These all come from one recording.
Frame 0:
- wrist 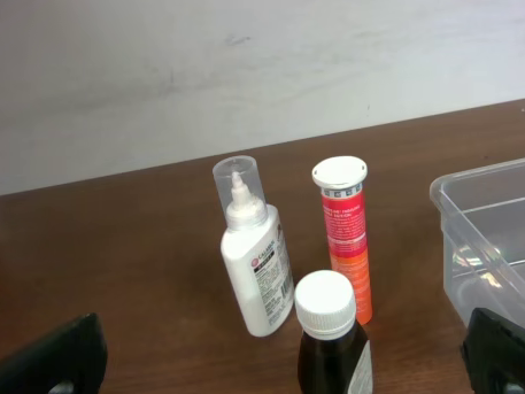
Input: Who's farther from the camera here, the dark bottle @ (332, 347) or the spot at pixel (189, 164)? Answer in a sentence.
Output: My answer is the spot at pixel (189, 164).
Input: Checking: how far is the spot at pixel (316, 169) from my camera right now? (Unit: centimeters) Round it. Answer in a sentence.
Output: The spot at pixel (316, 169) sits about 24 cm away.
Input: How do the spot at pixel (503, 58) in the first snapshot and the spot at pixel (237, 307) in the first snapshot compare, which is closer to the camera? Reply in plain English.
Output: The spot at pixel (237, 307) in the first snapshot, it seems.
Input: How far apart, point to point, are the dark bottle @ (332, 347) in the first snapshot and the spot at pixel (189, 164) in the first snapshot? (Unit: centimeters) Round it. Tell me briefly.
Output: approx 49 cm
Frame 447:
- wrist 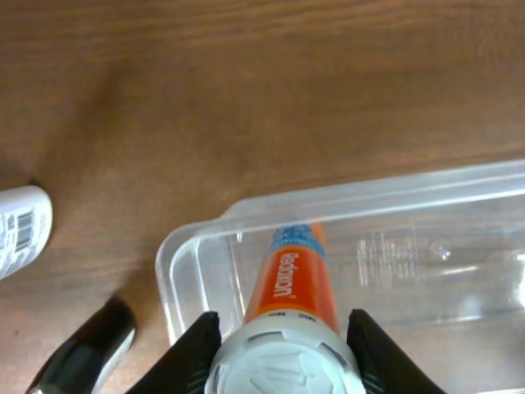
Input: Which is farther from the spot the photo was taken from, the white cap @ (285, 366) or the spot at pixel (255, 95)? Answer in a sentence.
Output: It's the spot at pixel (255, 95).
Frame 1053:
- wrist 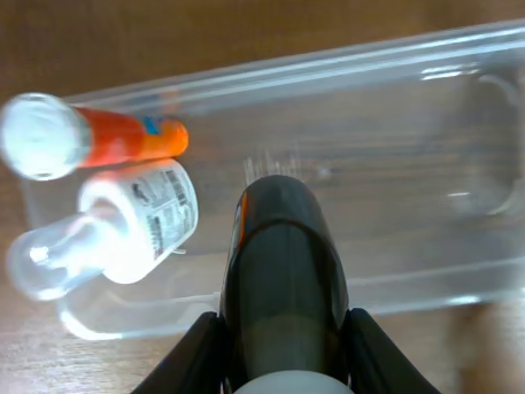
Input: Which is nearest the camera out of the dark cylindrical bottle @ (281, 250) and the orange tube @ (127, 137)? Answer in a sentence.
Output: The dark cylindrical bottle is closer to the camera.
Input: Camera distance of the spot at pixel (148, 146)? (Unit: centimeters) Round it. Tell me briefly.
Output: 22 cm, roughly.
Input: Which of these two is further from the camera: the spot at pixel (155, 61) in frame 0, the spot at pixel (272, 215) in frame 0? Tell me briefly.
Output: Probably the spot at pixel (155, 61) in frame 0.
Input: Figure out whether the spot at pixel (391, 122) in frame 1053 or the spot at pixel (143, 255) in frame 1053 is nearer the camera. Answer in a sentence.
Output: The closer one is the spot at pixel (143, 255) in frame 1053.
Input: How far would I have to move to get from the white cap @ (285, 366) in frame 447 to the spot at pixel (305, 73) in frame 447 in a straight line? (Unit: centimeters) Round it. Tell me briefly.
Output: Around 20 cm, point to point.
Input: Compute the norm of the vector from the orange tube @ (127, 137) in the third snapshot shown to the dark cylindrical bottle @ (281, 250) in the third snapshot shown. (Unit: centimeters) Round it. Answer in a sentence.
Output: The distance is about 13 cm.
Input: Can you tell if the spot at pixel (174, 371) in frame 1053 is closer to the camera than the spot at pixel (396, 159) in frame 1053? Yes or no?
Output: yes
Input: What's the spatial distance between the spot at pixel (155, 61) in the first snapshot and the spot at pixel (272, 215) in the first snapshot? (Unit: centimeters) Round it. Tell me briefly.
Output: About 40 cm.
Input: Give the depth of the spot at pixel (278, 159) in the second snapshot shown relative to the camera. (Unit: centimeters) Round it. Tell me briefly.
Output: Around 26 cm.
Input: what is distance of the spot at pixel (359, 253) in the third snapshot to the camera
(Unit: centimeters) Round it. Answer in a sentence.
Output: I'd say 29 cm.
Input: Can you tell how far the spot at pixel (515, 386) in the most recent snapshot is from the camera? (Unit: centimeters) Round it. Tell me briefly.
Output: Around 29 cm.
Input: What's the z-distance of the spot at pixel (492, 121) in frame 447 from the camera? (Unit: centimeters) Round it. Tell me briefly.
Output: 24 cm.
